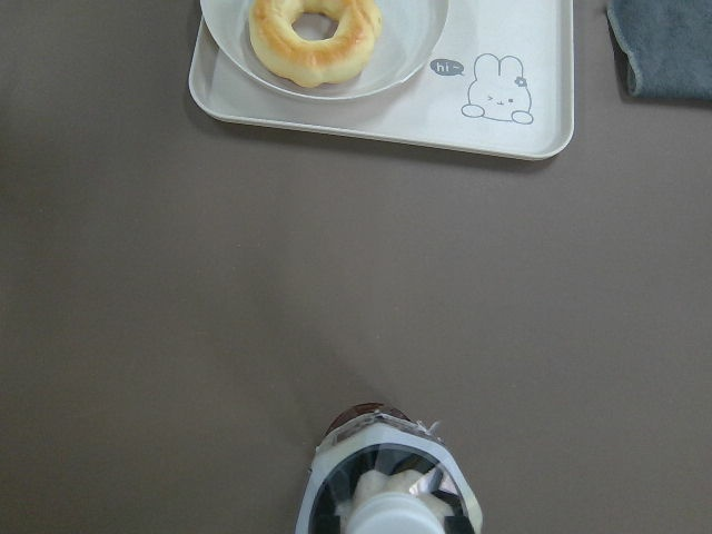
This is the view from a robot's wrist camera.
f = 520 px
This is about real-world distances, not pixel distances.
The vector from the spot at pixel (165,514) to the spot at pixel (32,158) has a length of 10.8 in.
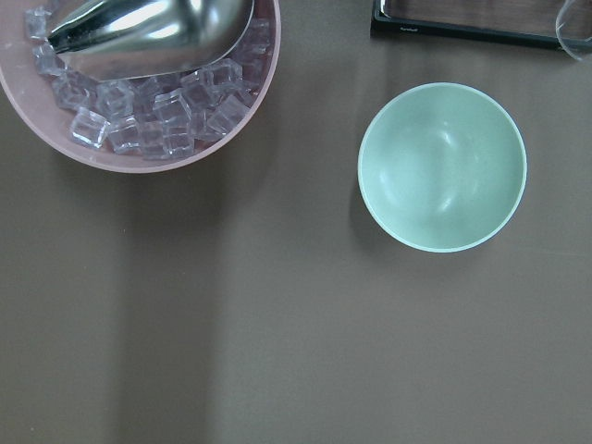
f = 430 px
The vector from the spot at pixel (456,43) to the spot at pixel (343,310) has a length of 10.6 in.
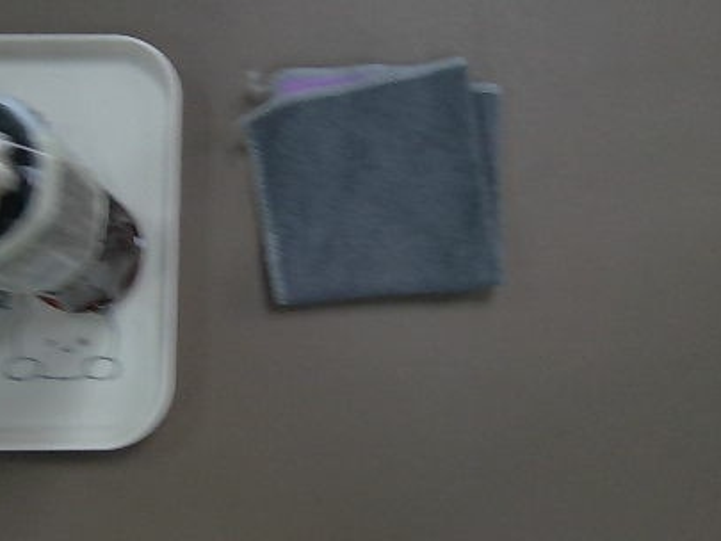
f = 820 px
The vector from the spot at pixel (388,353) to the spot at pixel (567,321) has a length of 3.9 in.
